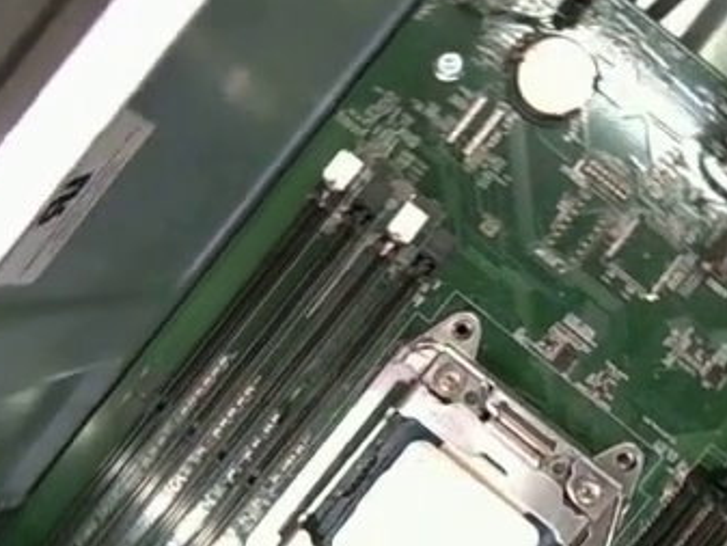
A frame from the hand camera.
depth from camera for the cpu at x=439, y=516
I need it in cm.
22 centimetres.
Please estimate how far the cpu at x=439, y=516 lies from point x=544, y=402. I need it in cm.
4 centimetres.
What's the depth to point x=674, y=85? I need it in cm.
23 centimetres.
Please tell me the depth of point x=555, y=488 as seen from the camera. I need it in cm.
22 centimetres.
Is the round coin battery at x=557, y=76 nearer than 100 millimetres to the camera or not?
No.
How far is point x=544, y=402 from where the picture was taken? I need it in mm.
227 millimetres.
